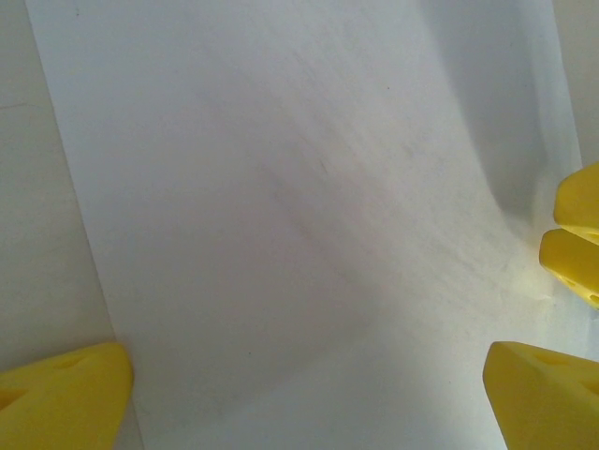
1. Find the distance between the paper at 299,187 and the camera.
The camera is separated from the paper at 299,187 by 11.7 centimetres.
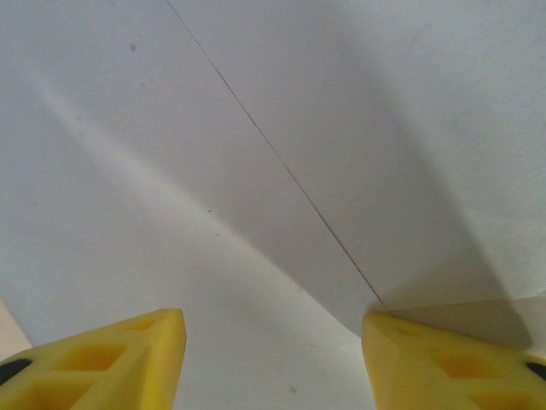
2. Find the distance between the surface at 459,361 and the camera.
The camera is separated from the surface at 459,361 by 7.0 centimetres.
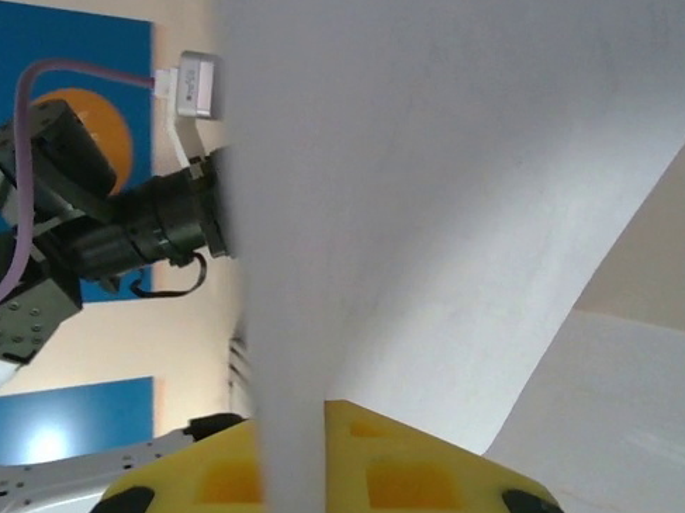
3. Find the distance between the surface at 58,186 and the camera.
The camera is separated from the surface at 58,186 by 32.5 centimetres.
